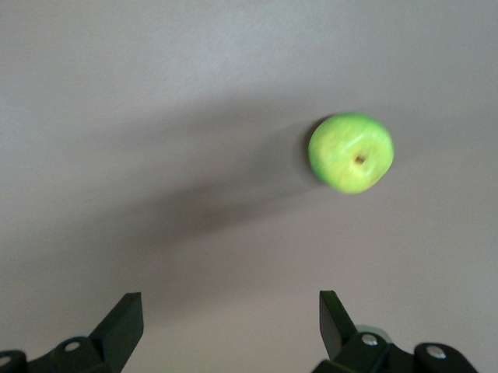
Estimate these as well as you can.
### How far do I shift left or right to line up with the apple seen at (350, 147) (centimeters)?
The side offset from the fingertips to the apple seen at (350, 147) works out to 10.7 cm to the right.

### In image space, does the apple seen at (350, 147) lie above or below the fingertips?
The apple seen at (350, 147) appears above the fingertips in the 2D image.

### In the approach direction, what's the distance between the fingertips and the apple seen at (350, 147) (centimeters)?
In the gripper's forward direction, the gap from the tips to the apple seen at (350, 147) measures 13.2 cm.

